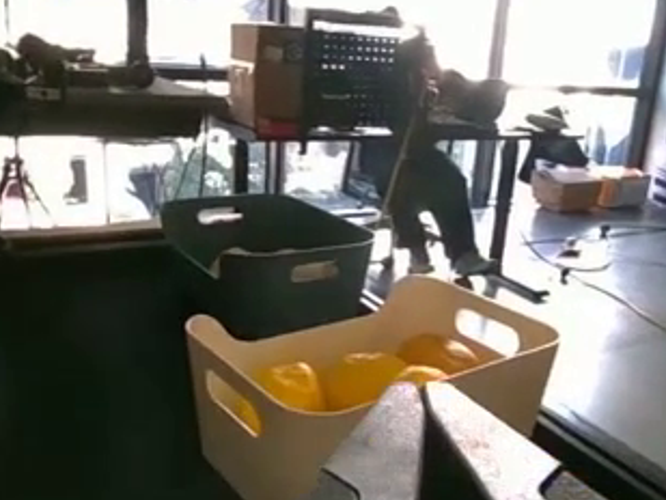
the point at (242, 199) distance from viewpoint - 736 mm
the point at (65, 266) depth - 732 mm
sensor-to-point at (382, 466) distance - 73 mm
